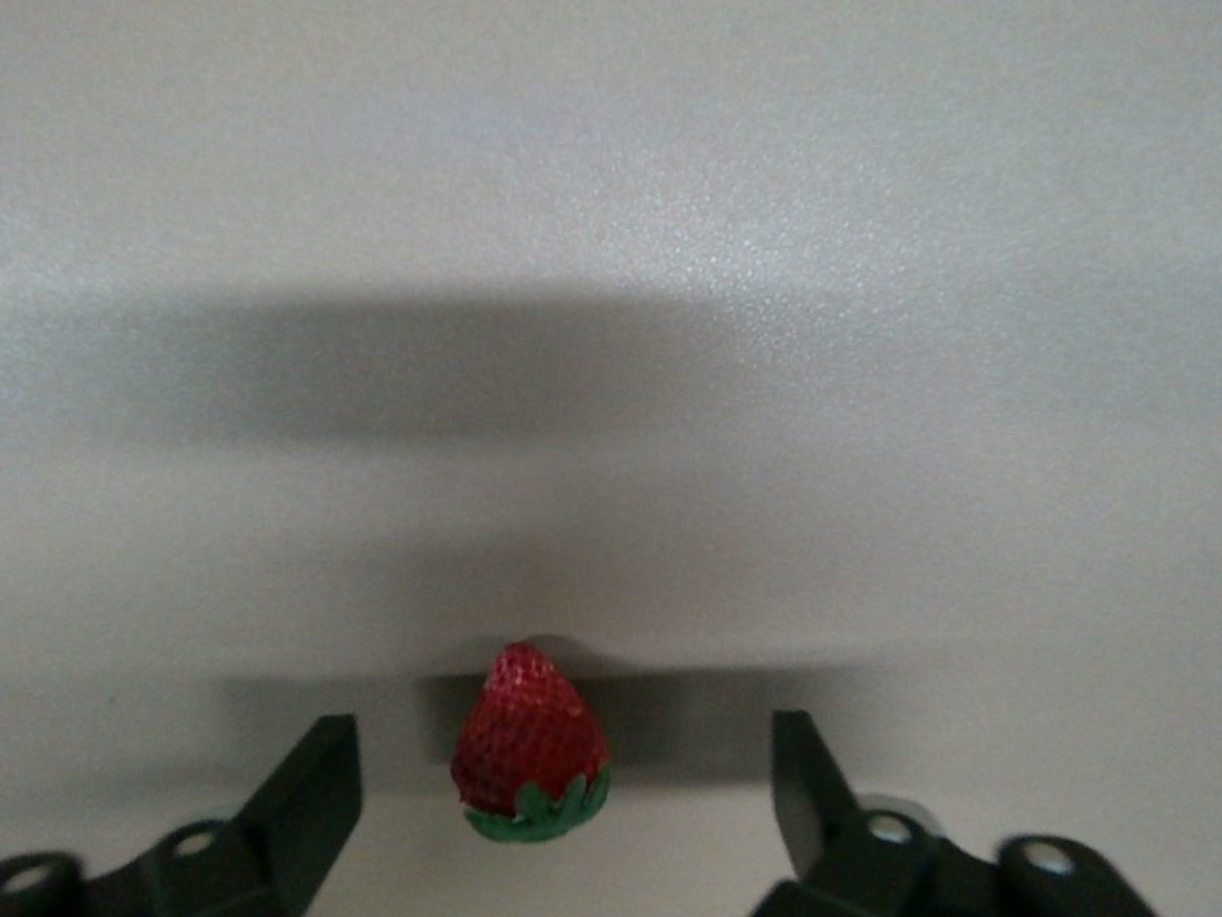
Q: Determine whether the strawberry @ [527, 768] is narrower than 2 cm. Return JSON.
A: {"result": false}
